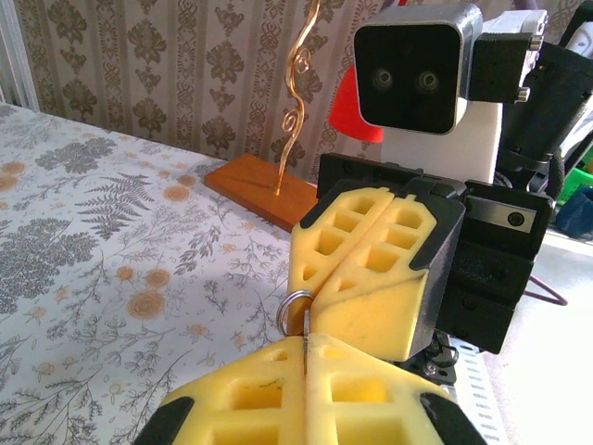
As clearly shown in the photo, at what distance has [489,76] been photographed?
13.0 centimetres

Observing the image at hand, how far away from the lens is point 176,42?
619mm

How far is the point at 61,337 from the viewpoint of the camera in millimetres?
359

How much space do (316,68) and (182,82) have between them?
0.814ft

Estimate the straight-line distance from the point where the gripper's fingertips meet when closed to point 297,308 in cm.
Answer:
1.7

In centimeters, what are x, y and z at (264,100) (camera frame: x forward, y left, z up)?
(66.4, 6.5, 22.6)

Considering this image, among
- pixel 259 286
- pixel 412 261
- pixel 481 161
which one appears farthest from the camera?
pixel 259 286

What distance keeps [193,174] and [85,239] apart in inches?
8.39

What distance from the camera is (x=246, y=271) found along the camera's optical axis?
0.481 meters

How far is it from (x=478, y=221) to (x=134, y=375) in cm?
34.0

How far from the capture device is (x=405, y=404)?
0.199 feet

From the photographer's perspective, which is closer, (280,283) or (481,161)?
(481,161)

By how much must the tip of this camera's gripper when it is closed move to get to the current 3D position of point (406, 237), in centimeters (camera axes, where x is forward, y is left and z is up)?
(3.1, -3.5, 2.9)

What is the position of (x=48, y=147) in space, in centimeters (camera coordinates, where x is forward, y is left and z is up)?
(59.3, 41.7, 12.5)

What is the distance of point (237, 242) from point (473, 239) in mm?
399

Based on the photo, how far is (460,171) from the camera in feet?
0.531

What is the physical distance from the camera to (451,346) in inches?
17.38

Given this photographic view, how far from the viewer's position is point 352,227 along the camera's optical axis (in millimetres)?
134

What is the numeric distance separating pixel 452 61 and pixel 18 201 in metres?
0.568

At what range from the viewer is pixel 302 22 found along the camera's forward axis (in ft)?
1.894

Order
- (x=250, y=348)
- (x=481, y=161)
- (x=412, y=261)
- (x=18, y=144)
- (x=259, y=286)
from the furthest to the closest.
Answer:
1. (x=18, y=144)
2. (x=259, y=286)
3. (x=250, y=348)
4. (x=481, y=161)
5. (x=412, y=261)

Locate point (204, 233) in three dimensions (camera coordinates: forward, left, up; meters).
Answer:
(0.519, 0.137, -0.014)

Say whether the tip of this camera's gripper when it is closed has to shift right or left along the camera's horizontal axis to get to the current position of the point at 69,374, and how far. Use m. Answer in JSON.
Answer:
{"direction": "left", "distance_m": 0.217}

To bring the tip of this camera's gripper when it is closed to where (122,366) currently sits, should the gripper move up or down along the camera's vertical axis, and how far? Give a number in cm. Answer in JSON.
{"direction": "down", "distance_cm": 10.6}

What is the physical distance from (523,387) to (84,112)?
875 mm

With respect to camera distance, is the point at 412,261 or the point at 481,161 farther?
the point at 481,161

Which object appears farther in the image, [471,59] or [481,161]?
[481,161]
